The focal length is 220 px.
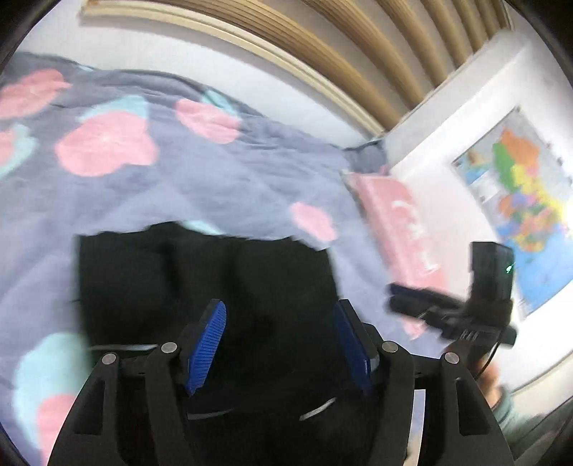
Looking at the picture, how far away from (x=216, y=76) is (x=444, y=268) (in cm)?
127.1

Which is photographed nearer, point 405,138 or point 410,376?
point 410,376

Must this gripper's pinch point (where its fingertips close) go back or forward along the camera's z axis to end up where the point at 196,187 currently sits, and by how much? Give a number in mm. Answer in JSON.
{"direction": "forward", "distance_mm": 291}

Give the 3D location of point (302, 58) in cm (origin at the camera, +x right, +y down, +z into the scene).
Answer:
(6.2, -63.7, 57.3)

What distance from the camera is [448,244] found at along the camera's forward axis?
2.826 ft

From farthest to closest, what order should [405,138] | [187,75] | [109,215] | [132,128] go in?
[405,138], [187,75], [132,128], [109,215]

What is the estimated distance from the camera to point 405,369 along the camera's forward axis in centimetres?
5.9

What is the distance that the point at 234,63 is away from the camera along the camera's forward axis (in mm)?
549

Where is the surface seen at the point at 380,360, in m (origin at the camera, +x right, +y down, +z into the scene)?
(0.036, 0.045, 0.069)

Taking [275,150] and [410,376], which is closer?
[410,376]

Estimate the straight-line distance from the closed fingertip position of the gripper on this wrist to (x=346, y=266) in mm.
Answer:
499

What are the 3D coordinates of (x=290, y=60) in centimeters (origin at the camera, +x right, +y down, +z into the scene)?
(1.7, -61.9, 56.9)

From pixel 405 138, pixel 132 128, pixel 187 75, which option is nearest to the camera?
pixel 132 128

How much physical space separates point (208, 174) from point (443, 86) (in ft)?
3.931

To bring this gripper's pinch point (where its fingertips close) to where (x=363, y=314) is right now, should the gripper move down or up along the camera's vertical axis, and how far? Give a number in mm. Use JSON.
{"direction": "down", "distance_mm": 158}

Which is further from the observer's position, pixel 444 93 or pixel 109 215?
pixel 444 93

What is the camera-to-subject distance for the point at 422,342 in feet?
2.049

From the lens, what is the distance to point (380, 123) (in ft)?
2.948

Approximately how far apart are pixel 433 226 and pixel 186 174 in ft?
3.544

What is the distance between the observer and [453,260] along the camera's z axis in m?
0.834

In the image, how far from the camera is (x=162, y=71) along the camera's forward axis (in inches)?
19.09

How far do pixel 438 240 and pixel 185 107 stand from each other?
3.888 ft

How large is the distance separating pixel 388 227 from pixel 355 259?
247 millimetres

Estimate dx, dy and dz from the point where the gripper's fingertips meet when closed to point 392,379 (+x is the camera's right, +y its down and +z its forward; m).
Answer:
(0.036, 0.011, -0.075)

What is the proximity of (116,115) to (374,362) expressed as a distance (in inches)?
24.07

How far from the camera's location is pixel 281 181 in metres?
0.616

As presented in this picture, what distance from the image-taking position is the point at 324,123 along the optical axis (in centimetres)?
87.0
